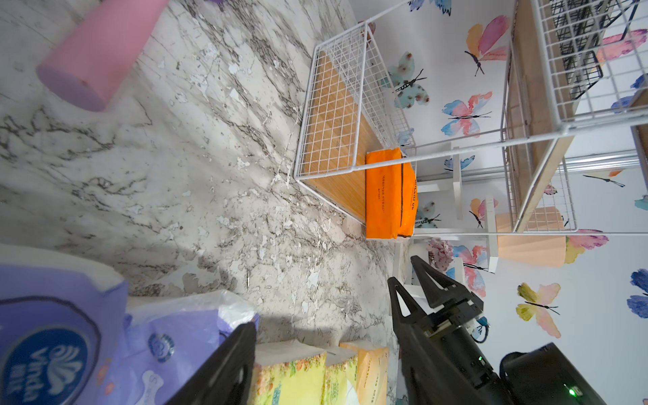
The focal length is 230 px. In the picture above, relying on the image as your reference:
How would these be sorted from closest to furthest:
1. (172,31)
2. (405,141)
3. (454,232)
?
(172,31) → (454,232) → (405,141)

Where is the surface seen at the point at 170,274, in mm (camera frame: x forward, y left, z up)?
(162, 112, -46)

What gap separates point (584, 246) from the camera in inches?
22.87

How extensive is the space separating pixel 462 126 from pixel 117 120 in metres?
0.768

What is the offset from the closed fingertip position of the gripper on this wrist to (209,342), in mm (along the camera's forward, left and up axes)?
(39, 69, -24)

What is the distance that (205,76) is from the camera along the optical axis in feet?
0.620

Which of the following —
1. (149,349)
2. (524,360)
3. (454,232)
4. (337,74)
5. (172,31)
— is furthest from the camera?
(454,232)

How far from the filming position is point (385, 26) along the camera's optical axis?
0.498 meters

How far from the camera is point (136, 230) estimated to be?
147mm

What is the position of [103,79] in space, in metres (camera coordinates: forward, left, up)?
(0.119, 0.117, 0.063)

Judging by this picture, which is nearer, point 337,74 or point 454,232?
point 337,74

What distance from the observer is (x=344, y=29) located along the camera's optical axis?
415 millimetres

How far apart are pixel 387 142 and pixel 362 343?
0.462 meters

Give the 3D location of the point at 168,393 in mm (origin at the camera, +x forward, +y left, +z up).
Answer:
(118, 83, -91)

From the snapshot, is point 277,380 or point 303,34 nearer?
point 277,380

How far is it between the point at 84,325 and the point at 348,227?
13.32 inches

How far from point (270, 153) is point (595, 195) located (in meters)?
0.871

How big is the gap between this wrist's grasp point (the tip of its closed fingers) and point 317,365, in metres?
0.159

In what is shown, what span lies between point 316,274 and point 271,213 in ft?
0.374

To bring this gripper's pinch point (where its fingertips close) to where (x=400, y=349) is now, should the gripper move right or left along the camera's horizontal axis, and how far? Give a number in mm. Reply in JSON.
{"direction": "right", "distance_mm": 30}

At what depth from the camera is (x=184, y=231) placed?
17.1 centimetres

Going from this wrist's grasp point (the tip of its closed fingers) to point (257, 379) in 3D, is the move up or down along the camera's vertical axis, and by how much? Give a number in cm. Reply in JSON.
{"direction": "down", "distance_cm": 6.8}

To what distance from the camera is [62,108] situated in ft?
0.400

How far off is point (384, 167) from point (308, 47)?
218 mm

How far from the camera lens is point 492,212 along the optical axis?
0.548 m

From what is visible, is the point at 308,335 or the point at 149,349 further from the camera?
the point at 308,335

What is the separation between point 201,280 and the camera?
0.181m
